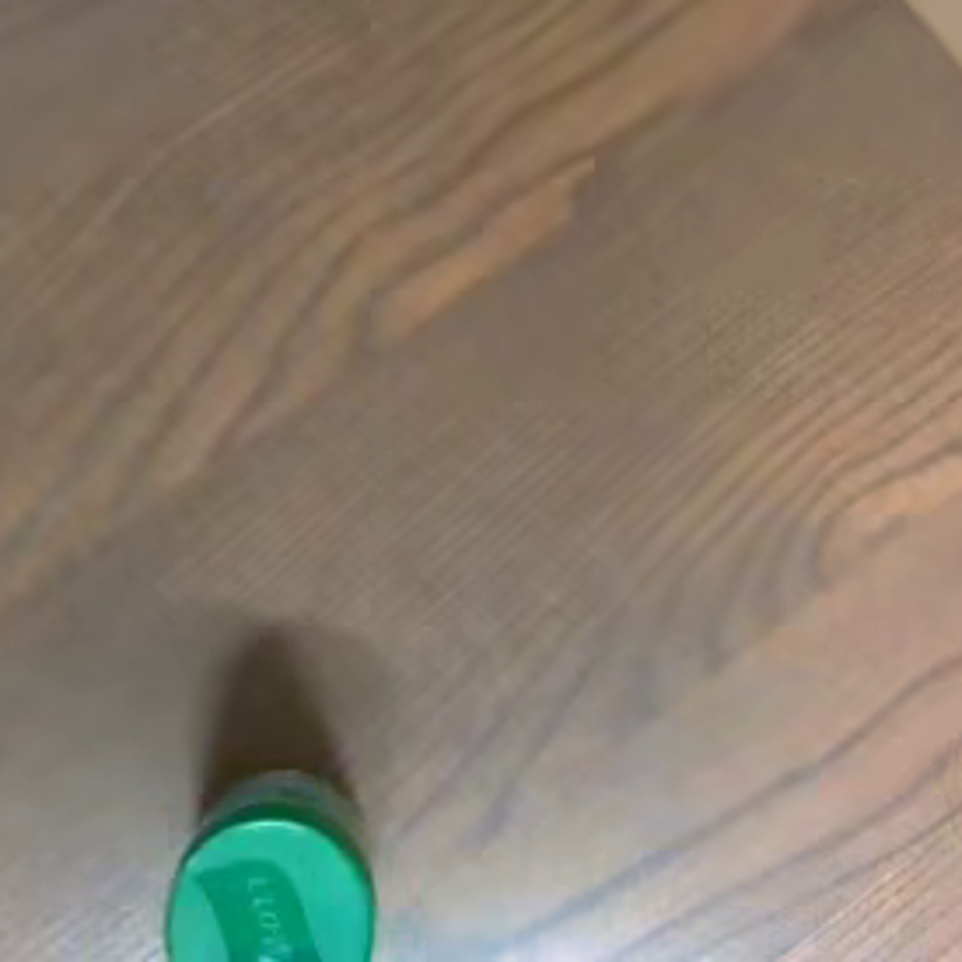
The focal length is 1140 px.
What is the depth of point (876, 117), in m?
0.487
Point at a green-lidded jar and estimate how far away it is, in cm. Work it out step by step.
Position in the image: (274, 900)
Opposite edges: (176, 881), (372, 881)
Apparent size = 372 - 176 = 196 px
Actual size ≈ 6.1 cm
Depth = focal length × actual size / apparent size = 1140 × 6.1 / 196 = 35.5 cm
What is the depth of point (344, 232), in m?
0.475
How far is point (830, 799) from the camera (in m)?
0.438
